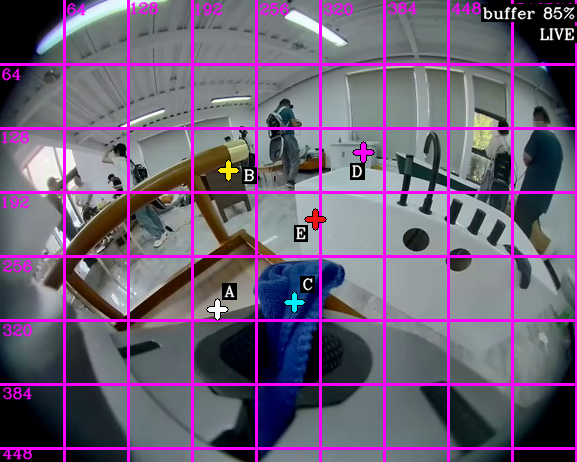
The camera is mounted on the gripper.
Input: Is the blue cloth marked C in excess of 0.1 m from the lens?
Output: no
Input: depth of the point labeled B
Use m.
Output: 1.58 m
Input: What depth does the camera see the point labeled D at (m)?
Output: 2.35 m
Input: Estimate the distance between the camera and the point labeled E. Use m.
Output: 0.84 m
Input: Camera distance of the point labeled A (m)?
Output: 0.13 m
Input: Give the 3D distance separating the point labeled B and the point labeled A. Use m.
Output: 1.86 m
